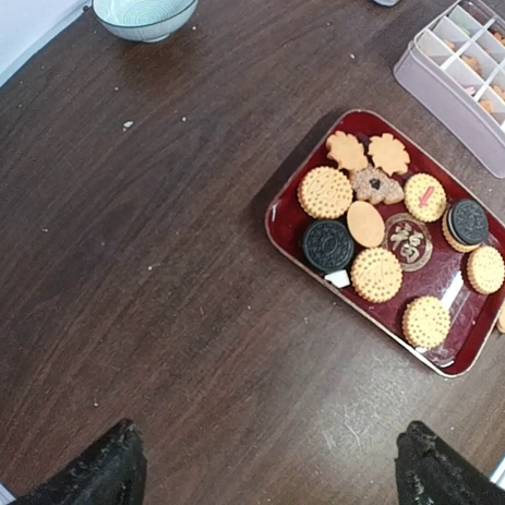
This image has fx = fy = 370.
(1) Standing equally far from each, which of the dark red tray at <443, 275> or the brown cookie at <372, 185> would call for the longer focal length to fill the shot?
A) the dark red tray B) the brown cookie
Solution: B
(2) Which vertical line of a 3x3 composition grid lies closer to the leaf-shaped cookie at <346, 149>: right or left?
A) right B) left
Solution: A
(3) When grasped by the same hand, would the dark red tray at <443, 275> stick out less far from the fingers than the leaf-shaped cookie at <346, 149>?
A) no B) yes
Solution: A
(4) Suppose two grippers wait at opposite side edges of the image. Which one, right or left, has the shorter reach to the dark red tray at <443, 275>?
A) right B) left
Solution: A
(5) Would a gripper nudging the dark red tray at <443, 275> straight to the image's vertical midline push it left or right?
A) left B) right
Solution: A
